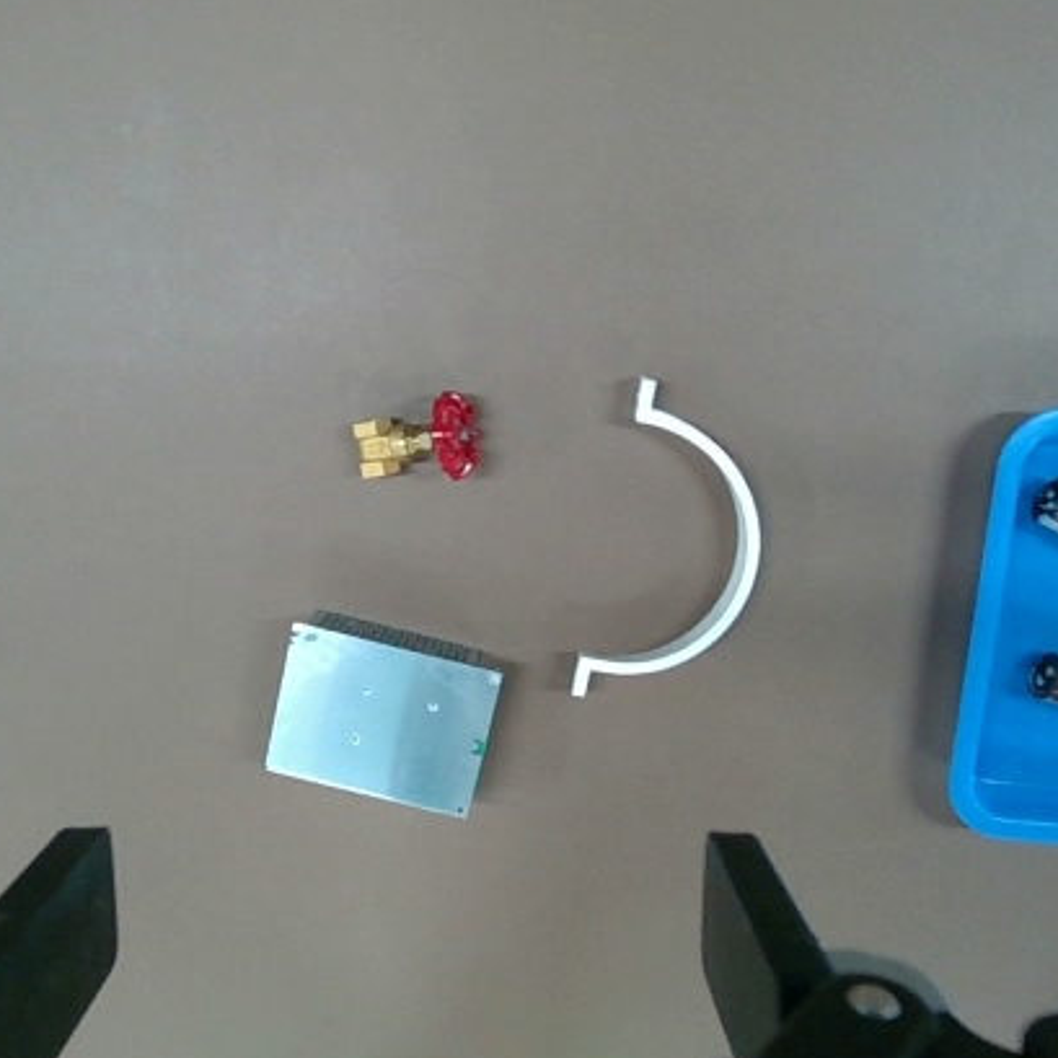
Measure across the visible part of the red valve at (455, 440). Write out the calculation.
True size ≈ 5.1 cm
Opposite edges: (455, 391), (455, 479)
Apparent size = 479 − 391 = 88 px
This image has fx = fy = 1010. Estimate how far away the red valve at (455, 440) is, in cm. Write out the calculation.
Distance = focal length × true size / apparent size = 1010 × 5.1 / 88 = 58.5 cm
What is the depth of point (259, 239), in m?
0.607
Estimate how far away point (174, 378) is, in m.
0.624
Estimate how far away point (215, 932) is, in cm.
68.1
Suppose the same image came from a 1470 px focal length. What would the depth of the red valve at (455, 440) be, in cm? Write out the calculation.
Distance = focal length × true size / apparent size = 1470 × 5.1 / 88 = 85.2 cm
